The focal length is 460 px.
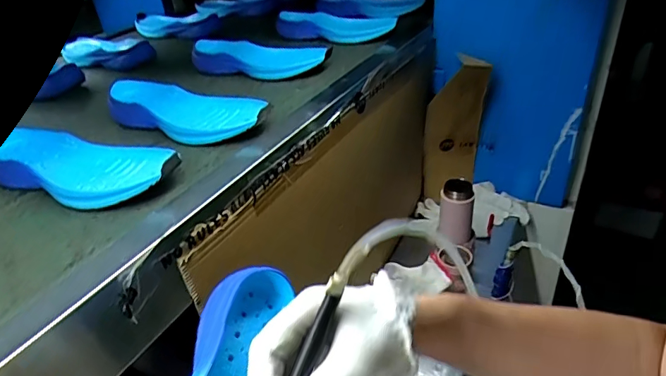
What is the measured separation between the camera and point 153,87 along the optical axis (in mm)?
687

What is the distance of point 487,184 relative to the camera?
1156mm

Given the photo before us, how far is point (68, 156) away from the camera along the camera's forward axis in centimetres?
54.9

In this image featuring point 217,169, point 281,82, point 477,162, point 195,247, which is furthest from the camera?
point 477,162

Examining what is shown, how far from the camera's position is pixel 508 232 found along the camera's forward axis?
1098 mm

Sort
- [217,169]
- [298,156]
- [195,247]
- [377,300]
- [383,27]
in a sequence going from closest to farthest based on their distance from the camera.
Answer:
[377,300] < [195,247] < [217,169] < [298,156] < [383,27]

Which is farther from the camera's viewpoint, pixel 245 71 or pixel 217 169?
pixel 245 71

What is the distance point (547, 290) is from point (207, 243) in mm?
1141

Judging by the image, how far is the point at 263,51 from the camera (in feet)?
2.70

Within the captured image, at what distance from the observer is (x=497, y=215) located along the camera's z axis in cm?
110.8

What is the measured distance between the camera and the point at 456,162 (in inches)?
45.36

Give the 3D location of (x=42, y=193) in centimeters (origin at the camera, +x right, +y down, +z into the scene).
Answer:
(-32.9, 0.6, 51.7)

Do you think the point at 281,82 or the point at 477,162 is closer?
the point at 281,82

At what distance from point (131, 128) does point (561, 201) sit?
1013 mm

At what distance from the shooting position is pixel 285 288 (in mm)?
428

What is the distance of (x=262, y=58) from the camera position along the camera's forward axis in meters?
0.81

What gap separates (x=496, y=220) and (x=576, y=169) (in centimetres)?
22.9

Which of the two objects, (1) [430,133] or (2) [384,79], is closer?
(2) [384,79]

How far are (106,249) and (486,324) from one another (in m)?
0.34

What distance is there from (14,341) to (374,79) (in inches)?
23.97

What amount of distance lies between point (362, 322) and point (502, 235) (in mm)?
881

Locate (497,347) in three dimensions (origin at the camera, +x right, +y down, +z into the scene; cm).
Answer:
(11.5, 11.2, 32.0)

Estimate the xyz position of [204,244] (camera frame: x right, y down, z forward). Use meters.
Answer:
(-0.132, 0.058, 0.469)
